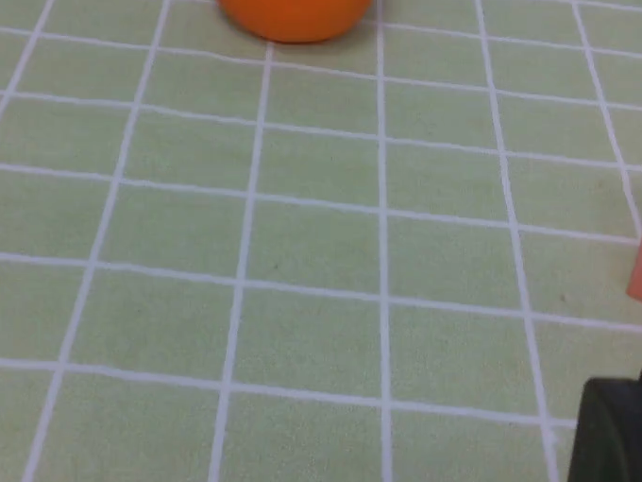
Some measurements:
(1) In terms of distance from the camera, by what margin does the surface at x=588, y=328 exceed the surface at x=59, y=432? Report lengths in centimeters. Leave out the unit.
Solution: 4.9
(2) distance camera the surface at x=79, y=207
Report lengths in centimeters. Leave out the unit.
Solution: 28.2
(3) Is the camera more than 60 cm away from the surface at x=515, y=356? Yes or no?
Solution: No
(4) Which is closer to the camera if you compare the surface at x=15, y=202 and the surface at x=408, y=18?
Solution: surface at x=15, y=202
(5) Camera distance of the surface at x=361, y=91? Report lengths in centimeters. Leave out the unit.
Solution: 34.5
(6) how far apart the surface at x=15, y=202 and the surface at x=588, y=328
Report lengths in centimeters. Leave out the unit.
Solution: 19.0
